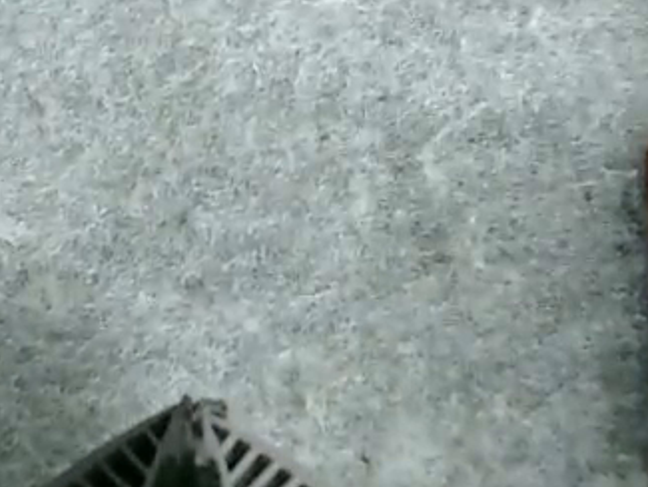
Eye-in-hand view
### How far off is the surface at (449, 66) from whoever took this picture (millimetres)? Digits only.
200

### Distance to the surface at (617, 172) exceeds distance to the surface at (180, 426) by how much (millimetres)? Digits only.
63

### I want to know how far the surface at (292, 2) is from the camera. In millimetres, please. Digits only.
206

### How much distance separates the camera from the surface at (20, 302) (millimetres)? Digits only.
181

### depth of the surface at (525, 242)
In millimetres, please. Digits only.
185

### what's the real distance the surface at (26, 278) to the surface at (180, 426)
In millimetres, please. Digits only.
72

